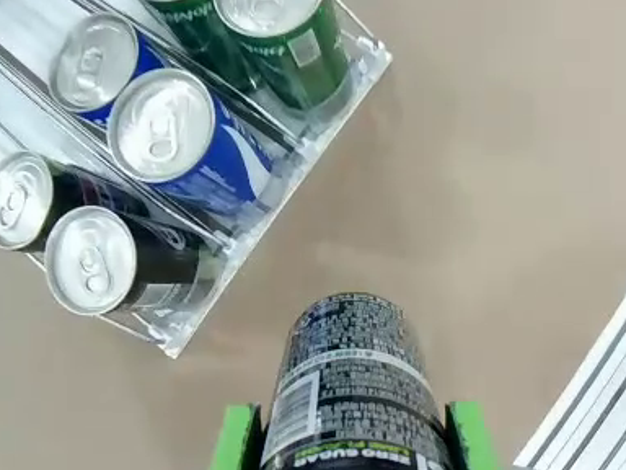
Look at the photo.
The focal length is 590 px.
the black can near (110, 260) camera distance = 260 mm.
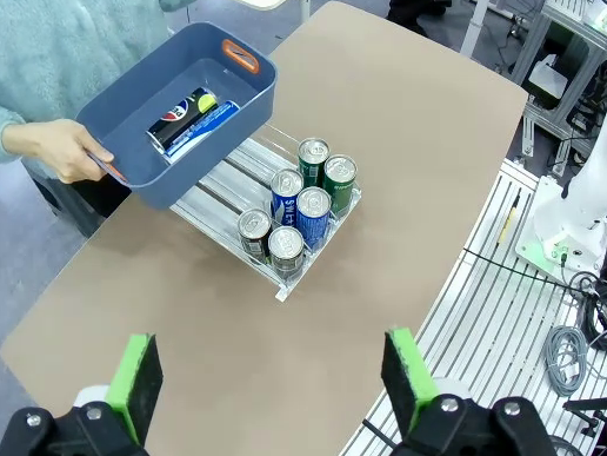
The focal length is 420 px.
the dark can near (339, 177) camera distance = 649 mm.
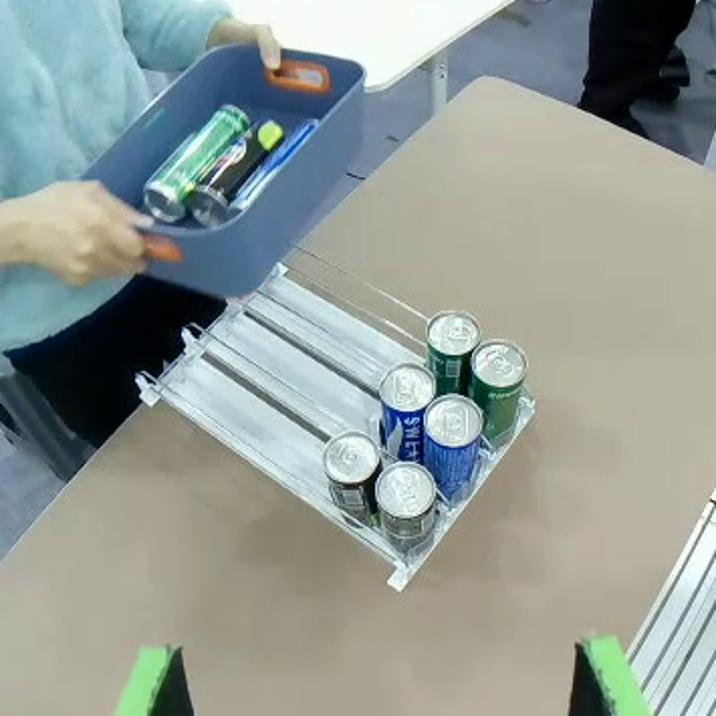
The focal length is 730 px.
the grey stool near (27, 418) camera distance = 1537 mm.
